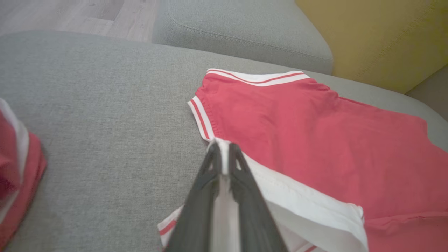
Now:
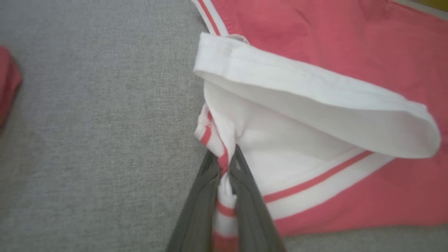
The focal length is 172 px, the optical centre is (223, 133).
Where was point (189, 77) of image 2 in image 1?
[180, 168]
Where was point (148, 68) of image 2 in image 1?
[150, 159]
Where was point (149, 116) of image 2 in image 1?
[148, 202]
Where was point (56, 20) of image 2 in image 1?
[77, 108]
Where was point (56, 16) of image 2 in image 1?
[77, 104]
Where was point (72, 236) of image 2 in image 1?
out of view
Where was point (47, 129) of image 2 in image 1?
[66, 211]
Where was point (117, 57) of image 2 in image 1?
[126, 148]
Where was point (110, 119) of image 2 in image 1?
[118, 205]
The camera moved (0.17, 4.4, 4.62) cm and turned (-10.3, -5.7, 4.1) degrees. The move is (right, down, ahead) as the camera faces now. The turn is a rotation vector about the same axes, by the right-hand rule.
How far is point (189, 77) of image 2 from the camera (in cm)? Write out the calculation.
In image 1: (180, 168)
Lens distortion: small
Corrected for the turn = (180, 168) rotated by (10.3, 5.7, -4.1) degrees = (200, 139)
Parallax in y = 139 - 77 = 62 px
Pixels from centre = 139 - 133 = 6 px
Depth = (focal length * move down - pixels from centre * move ahead) / parallax = (172 * 4.4 - 6 * 4.62) / 62 = (756.8 - 27.72) / 62 = 729.08 / 62 = 11.8 cm
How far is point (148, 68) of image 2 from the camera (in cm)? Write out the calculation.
In image 1: (150, 159)
Lens distortion: small
Corrected for the turn = (150, 159) rotated by (10.3, 5.7, -4.1) degrees = (171, 132)
Parallax in y = 132 - 68 = 64 px
Pixels from centre = 132 - 133 = -1 px
Depth = (focal length * move down - pixels from centre * move ahead) / parallax = (172 * 4.4 - (-1) * 4.62) / 64 = (756.8 - (-4.62)) / 64 = 761.42 / 64 = 11.9 cm
